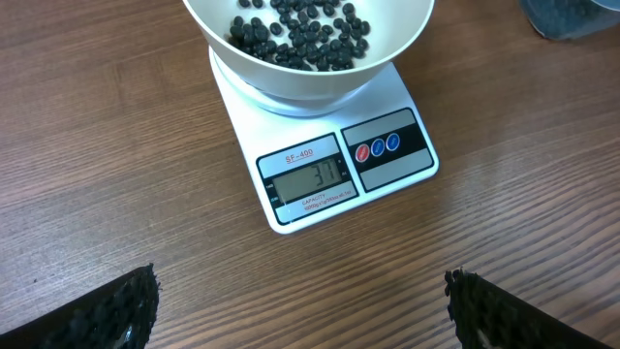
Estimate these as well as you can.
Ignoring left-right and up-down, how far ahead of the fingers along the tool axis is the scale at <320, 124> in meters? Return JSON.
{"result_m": 0.177}

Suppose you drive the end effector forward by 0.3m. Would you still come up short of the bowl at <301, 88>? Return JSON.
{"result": false}

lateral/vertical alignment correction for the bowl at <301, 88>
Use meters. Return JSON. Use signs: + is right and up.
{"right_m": -0.005, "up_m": 0.035}

